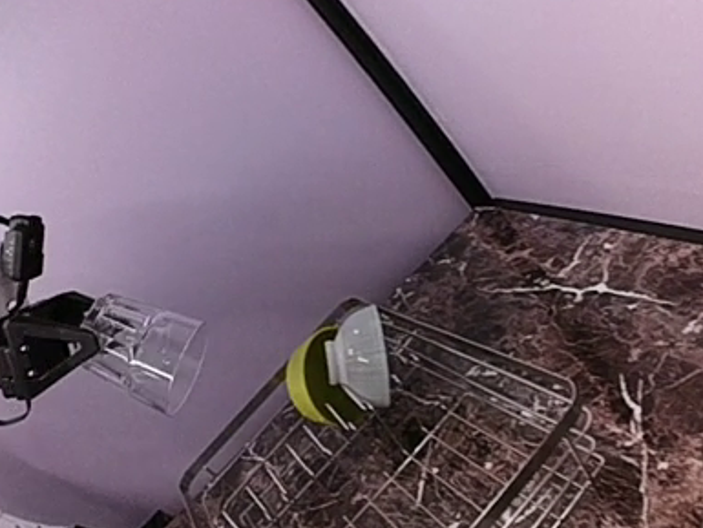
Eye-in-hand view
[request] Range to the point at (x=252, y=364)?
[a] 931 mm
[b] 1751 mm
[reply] a
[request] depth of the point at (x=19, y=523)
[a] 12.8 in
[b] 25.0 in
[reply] b
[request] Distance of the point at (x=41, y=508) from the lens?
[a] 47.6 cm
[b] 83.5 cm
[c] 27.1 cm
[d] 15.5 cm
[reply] b
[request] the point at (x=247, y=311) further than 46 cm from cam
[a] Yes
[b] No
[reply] a
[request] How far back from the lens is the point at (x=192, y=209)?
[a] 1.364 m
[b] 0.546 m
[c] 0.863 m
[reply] c
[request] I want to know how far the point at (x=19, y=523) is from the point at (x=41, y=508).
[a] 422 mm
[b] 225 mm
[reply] b
